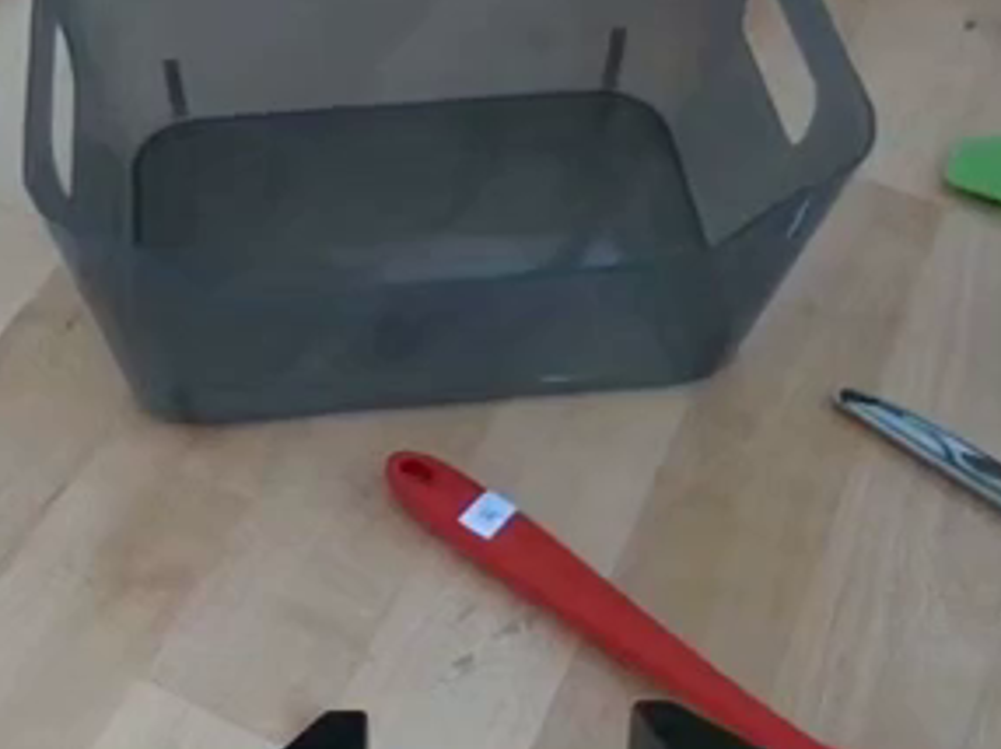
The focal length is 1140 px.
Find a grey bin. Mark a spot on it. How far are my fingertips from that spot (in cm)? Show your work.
Where the fingertips would meet: at (489, 745), depth ~ 11.0 cm
Grey bin: at (425, 180), depth ~ 35.8 cm
Forward = object depth - fingertip depth = 35.8 - 11.0 = 24.8 cm
Right of the fingertips ~ 0.3 cm
Down from the fingertips ~ -13.5 cm
Total distance = sqrt(forward**2 + right**2 + down**2) = sqrt(24.8**2 + 0.3**2 + (-13.5)**2) = 28.2 cm
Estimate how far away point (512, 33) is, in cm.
35.7
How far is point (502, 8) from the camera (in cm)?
35.0
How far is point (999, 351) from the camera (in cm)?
32.8
